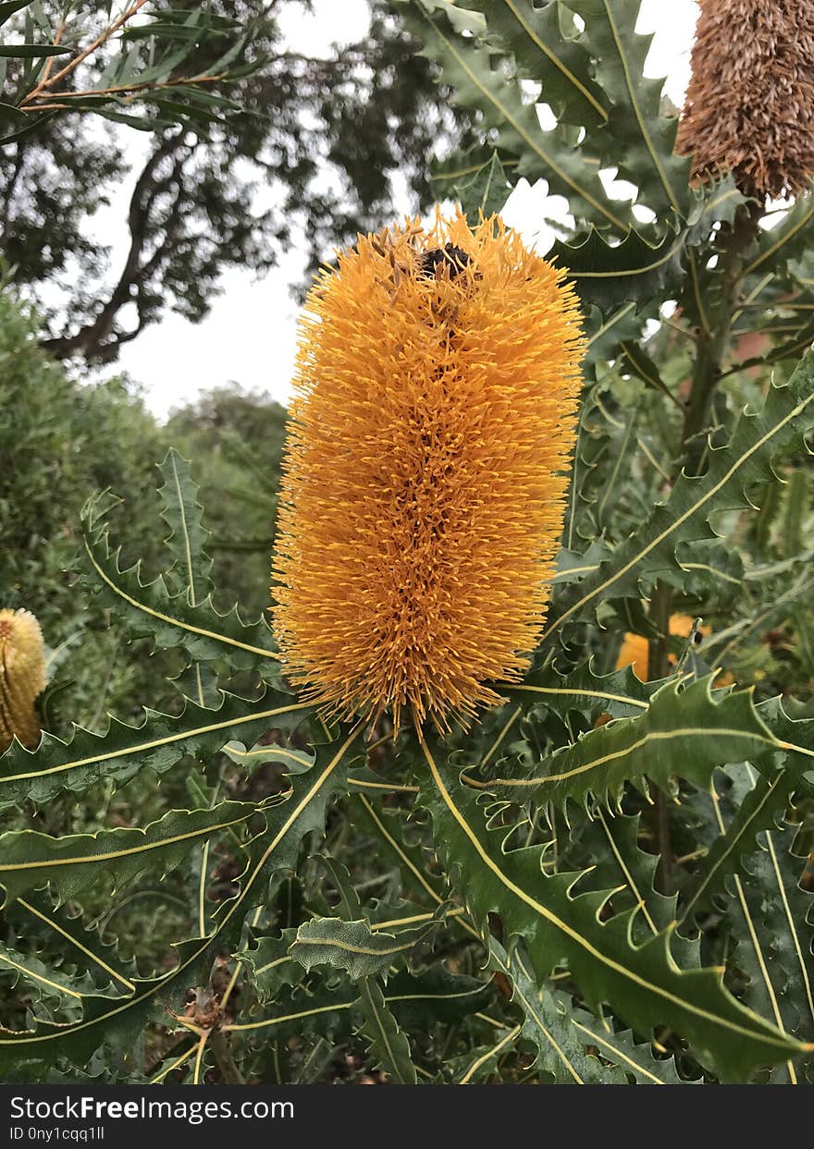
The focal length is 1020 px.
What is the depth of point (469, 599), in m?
0.396
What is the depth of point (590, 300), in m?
0.449
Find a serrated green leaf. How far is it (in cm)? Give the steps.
Pixel: (644, 750)
Edges: (469, 784), (758, 717)
Span in the image = sqrt((758 - 469)**2 + (784 - 717)**2) = 297 px
Real span ~ 9.0 cm
Distance from the camera = focal length * real span / span in the image = 1020 * 9.0 / 297 = 30.9 cm
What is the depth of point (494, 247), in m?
0.391
